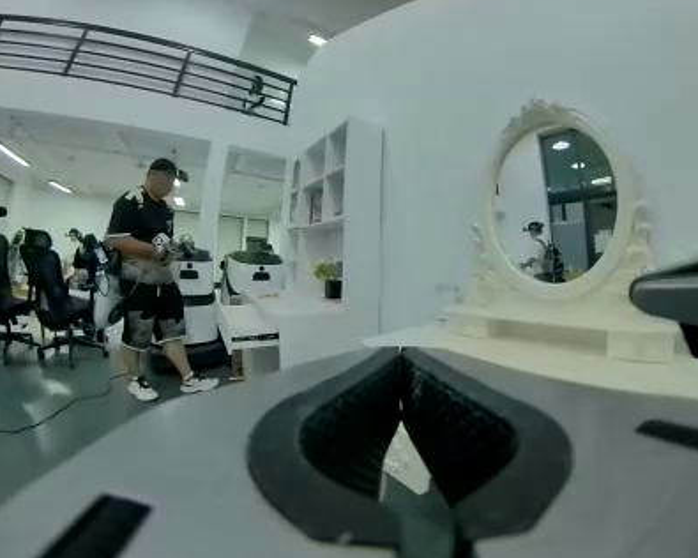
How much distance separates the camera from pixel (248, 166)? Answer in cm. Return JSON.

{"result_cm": 383.8}

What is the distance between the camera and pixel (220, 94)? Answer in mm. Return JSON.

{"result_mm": 2847}

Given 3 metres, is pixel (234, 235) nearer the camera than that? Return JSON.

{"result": false}

